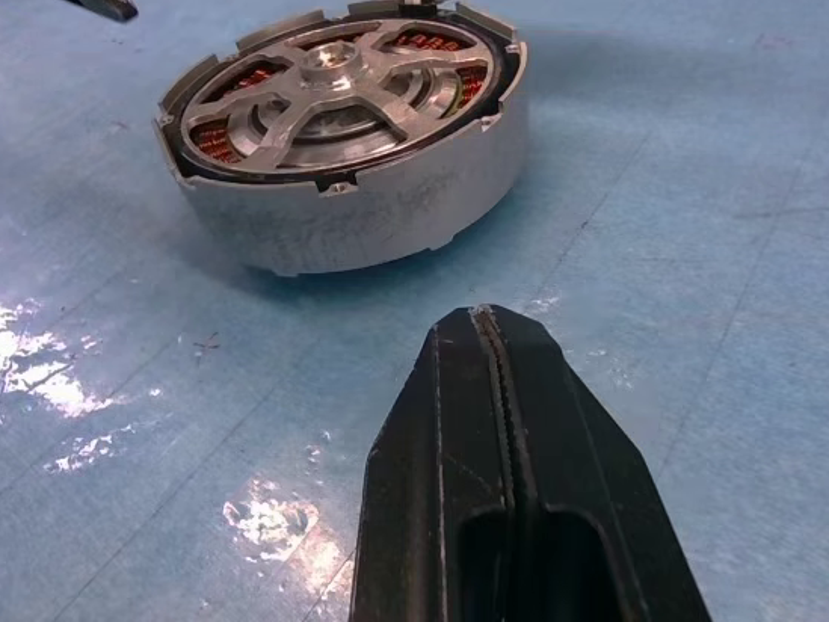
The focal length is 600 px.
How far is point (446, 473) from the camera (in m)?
0.062
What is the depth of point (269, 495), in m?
0.112
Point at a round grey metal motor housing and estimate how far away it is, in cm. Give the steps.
Position in the image: (364, 135)
Endpoints: (177, 180), (523, 94)
Size in the image = sqrt((523 - 177)**2 + (180 - 94)**2) = 357 px
Real size ~ 8.0 cm
Depth = focal length * real size / size in the image = 600 * 8.0 / 357 = 13.4 cm
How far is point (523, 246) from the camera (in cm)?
14.6
